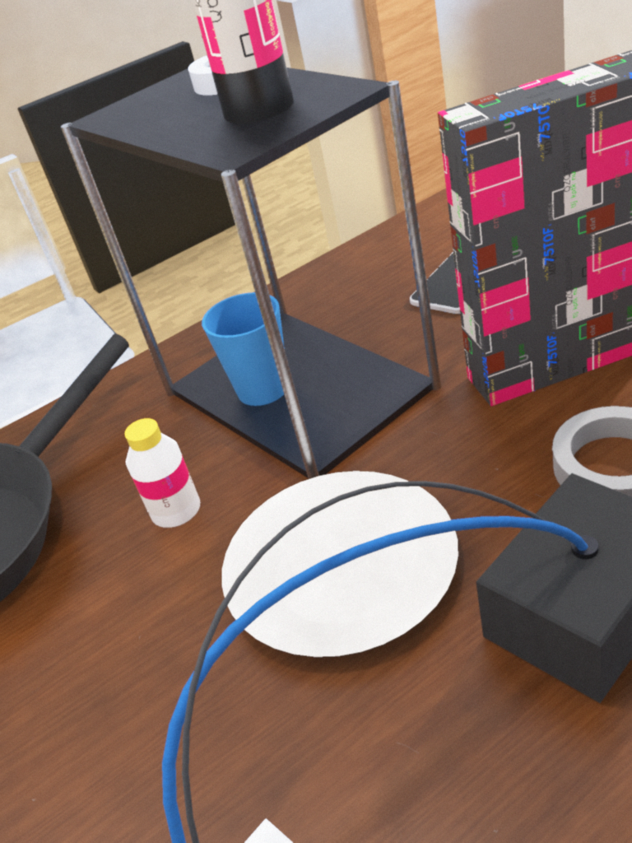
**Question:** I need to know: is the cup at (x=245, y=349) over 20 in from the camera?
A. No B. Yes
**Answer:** B. Yes

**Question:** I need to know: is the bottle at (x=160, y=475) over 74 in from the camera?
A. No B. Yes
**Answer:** A. No

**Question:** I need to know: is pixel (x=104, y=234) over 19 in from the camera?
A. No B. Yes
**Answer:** B. Yes

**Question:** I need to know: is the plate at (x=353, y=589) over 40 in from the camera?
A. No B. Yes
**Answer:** A. No

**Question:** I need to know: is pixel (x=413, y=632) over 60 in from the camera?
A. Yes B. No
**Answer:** B. No

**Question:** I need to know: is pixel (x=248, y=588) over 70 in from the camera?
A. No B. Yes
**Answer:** A. No

